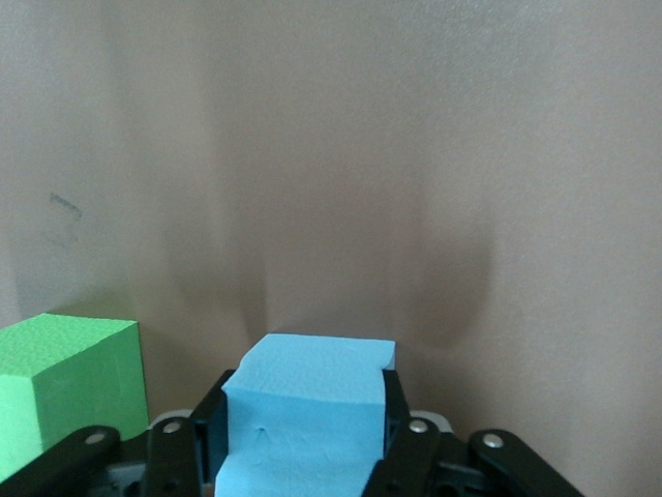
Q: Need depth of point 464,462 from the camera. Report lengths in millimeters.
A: 106
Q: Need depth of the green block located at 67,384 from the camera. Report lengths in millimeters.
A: 165
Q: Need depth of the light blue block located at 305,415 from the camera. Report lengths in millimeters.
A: 131
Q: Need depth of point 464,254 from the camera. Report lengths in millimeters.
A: 164
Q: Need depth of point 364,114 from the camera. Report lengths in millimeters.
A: 163
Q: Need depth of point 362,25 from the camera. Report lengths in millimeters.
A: 157
